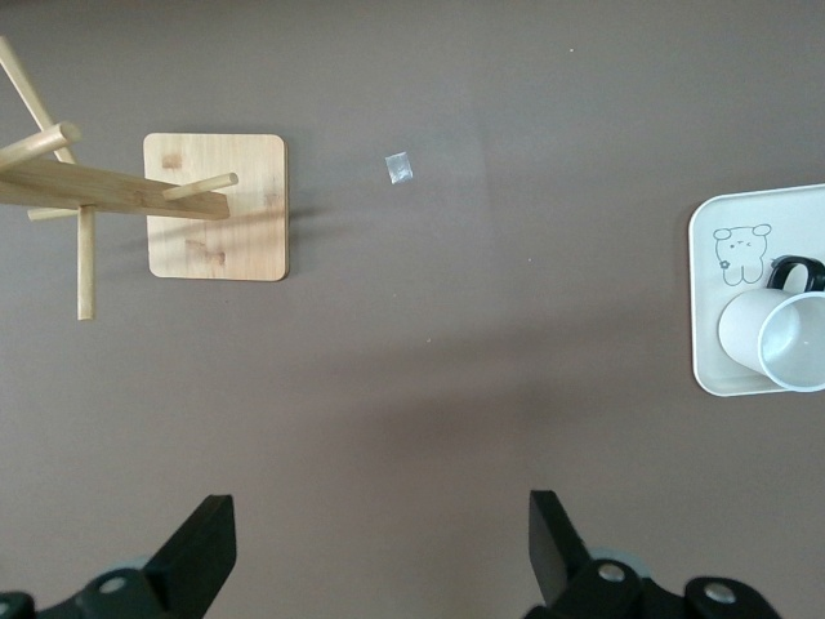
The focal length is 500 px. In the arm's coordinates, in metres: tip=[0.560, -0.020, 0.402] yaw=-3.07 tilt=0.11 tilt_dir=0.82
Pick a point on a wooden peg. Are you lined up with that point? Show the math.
Wooden peg: pixel (222, 181)
Spot straight below the gripper: (436, 311)
Gap right in the picture ≈ -0.166 m
Gap up in the picture ≈ 0.132 m
Picture right, in the arm's axes = (cos(yaw), sin(yaw)) = (cos(-3.07), sin(-3.07)) = (-0.997, -0.072)
Picture up, in the arm's axes = (-sin(yaw), cos(yaw)) = (0.072, -0.997)
Move = gap right · picture right + gap up · picture up = -0.166 · (-0.997, -0.072) + 0.132 · (0.072, -0.997) = (0.175, -0.120) m
New position = tip + move = (0.560, -0.020) + (0.175, -0.120) = (0.735, -0.140) m
Distance to move = √(0.175² + (-0.120)²) = 0.212 m
Lined up (within 0.02 m)? 0.212 ≥ 0.02, so no
